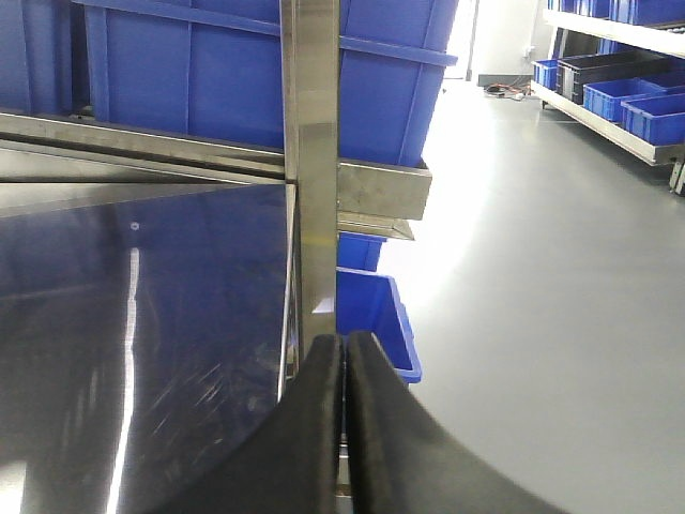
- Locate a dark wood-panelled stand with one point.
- Not in frame.
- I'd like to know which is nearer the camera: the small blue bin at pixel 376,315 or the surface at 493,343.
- The small blue bin at pixel 376,315.
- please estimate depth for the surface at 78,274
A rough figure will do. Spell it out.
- Forty-five centimetres.
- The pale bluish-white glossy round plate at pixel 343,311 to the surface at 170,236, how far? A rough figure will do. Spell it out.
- Not found.
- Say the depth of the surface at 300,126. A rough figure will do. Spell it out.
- Sixty-two centimetres.
